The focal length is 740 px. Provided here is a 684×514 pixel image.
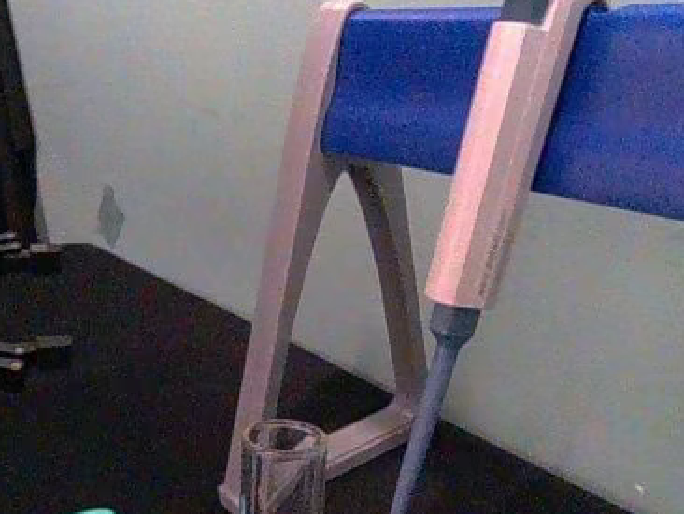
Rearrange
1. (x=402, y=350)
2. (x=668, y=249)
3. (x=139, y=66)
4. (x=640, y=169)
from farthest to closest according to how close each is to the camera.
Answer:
(x=139, y=66), (x=402, y=350), (x=668, y=249), (x=640, y=169)

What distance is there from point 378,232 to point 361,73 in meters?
0.11

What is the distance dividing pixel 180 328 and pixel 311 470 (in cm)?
54.5

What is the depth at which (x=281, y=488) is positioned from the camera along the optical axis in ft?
0.43

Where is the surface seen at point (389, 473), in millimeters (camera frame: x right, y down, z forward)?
(29, 135, 455)

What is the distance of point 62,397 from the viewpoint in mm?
532

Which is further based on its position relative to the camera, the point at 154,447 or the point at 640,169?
the point at 154,447

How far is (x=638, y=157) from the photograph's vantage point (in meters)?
0.26

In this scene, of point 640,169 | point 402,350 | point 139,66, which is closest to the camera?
point 640,169

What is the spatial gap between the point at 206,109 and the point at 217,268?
15.0cm

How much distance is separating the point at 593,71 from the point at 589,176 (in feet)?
0.12

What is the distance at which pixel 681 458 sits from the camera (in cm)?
40.8

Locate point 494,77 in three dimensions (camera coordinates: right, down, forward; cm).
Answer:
(5.1, -6.1, 26.8)

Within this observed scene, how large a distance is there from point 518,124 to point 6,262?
0.29m

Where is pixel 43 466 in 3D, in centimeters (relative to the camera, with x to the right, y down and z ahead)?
(-19.2, 13.5, 44.7)

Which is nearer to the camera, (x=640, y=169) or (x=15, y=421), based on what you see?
(x=640, y=169)

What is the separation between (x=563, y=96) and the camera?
0.28m

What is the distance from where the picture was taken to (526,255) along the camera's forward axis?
1.481 ft

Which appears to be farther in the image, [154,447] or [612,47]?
[154,447]

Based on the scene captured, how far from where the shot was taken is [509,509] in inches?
16.73

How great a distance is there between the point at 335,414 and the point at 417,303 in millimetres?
110

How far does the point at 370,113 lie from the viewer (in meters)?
0.35

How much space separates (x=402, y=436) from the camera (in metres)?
0.49
